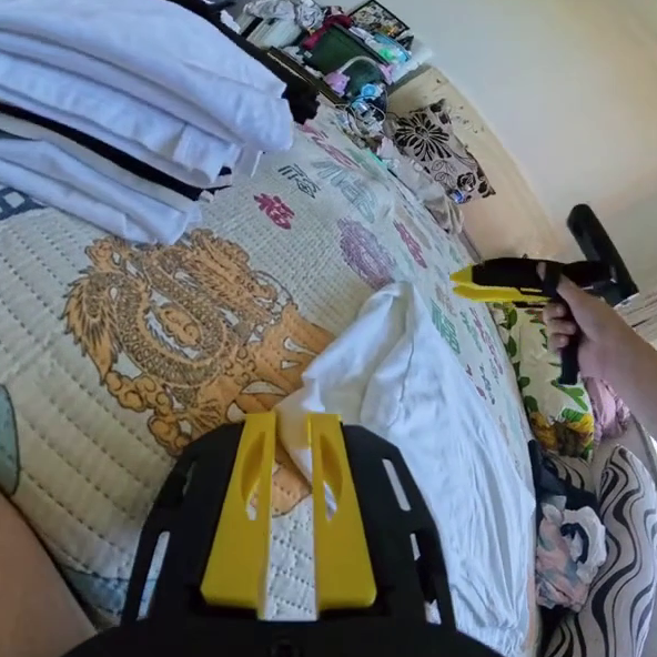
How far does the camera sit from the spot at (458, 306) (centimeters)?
74.0
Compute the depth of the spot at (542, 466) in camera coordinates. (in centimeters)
75.9
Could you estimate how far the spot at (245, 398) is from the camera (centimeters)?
17.0
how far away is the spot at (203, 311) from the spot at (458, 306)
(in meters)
0.684
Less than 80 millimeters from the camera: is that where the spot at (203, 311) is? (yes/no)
No.
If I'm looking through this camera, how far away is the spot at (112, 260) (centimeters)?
14.7
